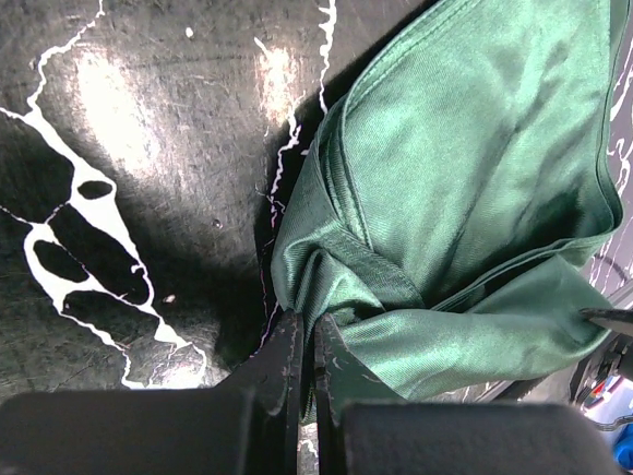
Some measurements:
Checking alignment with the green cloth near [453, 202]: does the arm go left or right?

The green cloth is positioned to the gripper's right.

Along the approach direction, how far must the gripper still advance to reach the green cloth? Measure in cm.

In the pointing direction, the distance still to close between the jaws and the green cloth is 6.4cm.

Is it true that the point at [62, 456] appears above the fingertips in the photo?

No.

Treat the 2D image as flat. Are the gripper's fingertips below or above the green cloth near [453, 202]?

The gripper's fingertips appear below the green cloth near [453, 202] in the 2D image.

